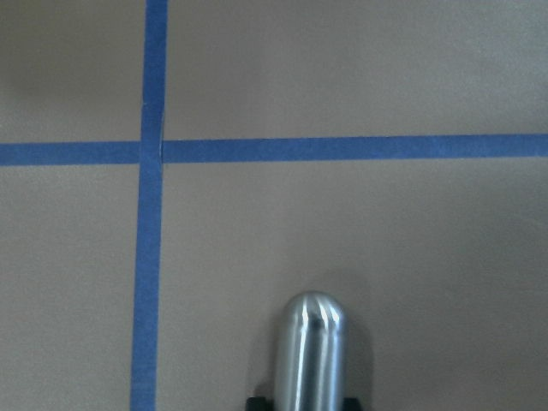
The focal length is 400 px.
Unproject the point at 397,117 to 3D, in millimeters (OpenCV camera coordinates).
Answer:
(51, -38, 166)

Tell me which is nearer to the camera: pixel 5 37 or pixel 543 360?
pixel 543 360

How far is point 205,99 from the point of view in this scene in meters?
0.170

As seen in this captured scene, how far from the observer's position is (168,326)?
15.7cm

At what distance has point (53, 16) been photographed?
0.582ft

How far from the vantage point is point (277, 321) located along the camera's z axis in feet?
0.511

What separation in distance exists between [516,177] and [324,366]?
0.353ft

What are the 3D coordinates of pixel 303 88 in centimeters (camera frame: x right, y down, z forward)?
(1.2, -5.1, 16.9)

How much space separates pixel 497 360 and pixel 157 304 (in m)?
0.134

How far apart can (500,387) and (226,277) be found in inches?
4.43

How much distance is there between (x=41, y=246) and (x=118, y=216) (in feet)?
0.111

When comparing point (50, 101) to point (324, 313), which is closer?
point (324, 313)

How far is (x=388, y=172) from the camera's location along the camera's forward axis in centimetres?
16.3

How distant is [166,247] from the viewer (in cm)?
16.1

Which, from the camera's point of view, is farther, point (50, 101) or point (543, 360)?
point (50, 101)

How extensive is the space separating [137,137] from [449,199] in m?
0.132

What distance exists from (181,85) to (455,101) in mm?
116

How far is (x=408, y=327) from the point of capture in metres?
0.154

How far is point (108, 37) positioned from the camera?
0.574 feet

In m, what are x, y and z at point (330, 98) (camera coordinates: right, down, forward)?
(0.024, -0.046, 0.168)

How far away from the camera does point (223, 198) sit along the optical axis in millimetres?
164
